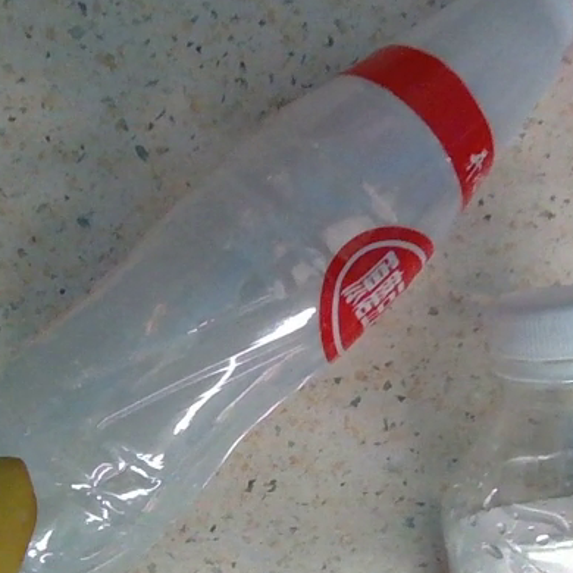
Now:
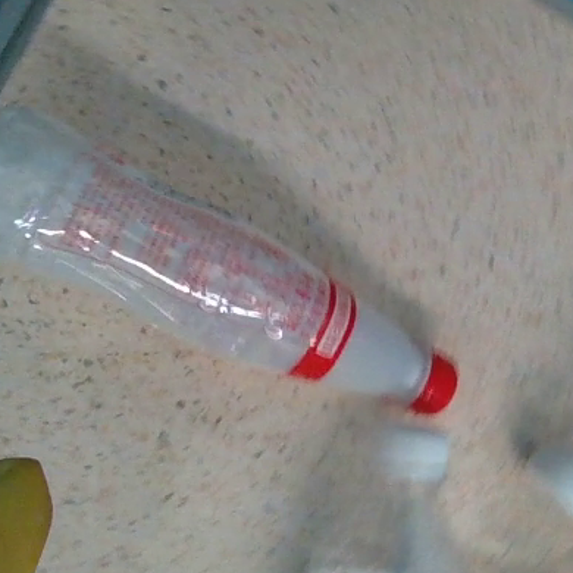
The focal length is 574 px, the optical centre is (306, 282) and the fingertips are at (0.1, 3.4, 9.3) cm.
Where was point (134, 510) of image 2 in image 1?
[210, 512]
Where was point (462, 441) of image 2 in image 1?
out of view
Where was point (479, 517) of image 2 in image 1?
out of view
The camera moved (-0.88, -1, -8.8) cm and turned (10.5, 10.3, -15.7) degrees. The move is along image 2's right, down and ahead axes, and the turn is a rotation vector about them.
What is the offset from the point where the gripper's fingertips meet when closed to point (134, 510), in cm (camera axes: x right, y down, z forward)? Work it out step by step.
Same point in image 1: (210, 512)
Lens distortion: small
Corrected for the turn = (210, 512) rotated by (-10.5, -10.3, 15.7) degrees = (0, 606)
Parallax in x = 0 - 134 = -134 px
Pixels from centre = 0 - 306 = -306 px
Depth = (focal length · move right - pixels from centre · move ahead) / parallax = (574 · (-0.88) - (-306) · (-8.8)) / (-134) = (-505.12 - 2692.8) / (-134) = -3197.92 / (-134) = 23.9 cm
Right of the camera = (x - centre x) · depth / focal length = (134 - 306) · 23.9 / 574 = -7.2 cm
Down from the camera = (y - centre y) · depth / focal length = (510 - 282) · 23.9 / 574 = 9.5 cm
From the fingertips = (right, down, depth) - fingertips = (-7.2, 9.5, 23.9) - (0.1, 3.4, 9.3) = (-7.3, 6.1, 14.6) cm
Between the fingers? no
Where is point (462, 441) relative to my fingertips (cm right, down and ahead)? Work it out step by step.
Same point in image 1: out of view, so can't triangulate
Depth ≈ 27.6 cm
Right of the camera = (x - centre x) · depth / focal length = (462 - 306) · 27.6 / 574 = 7.5 cm
Down from the camera = (y - centre y) · depth / focal length = (441 - 282) · 27.6 / 574 = 7.6 cm
From the fingertips = (right, down, depth) - fingertips = (7.5, 7.6, 27.6) - (0.1, 3.4, 9.3) = (7.4, 4.2, 18.3) cm
Between the fingers? no
